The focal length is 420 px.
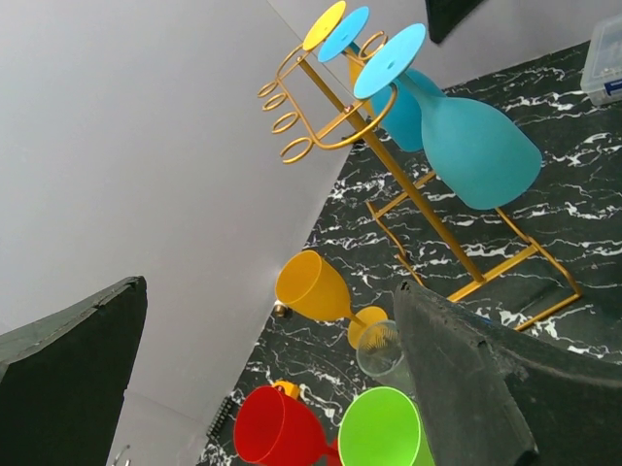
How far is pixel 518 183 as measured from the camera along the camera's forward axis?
40.7cm

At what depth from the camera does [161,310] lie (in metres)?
0.722

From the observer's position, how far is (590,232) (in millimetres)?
524

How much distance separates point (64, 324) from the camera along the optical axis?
93mm

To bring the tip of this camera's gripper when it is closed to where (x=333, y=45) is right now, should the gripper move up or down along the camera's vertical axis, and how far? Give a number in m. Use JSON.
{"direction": "up", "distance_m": 0.234}

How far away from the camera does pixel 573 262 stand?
1.692ft

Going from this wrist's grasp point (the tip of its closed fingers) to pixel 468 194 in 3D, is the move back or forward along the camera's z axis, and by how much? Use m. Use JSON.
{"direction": "forward", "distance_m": 0.278}

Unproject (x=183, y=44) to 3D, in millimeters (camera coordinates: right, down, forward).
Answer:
(-238, -351, 762)

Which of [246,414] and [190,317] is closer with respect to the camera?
[246,414]

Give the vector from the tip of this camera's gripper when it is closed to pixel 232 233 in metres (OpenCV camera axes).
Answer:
(-0.140, -0.018, 0.671)

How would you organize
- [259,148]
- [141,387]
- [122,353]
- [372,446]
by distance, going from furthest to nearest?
[259,148] → [141,387] → [372,446] → [122,353]

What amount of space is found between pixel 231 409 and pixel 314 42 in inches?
25.03

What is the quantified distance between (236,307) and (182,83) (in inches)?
17.24

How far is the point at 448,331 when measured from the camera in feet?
0.353

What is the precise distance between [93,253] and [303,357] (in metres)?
0.391

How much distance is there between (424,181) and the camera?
75.4cm

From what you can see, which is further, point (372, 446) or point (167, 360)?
point (167, 360)

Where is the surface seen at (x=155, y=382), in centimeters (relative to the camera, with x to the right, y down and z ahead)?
(-27.2, 26.2, 71.1)

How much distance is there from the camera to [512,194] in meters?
0.412

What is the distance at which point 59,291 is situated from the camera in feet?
2.038

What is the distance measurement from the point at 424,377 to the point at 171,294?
2.219ft

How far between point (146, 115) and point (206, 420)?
57.1cm

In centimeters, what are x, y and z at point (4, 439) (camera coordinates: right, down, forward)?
(-5.3, 3.6, 6.7)

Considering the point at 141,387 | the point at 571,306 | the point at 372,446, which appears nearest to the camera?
the point at 372,446

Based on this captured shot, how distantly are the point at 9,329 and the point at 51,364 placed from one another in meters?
0.639

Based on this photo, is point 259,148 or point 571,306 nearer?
point 571,306

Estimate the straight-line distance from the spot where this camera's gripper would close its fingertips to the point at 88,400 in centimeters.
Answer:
6.7
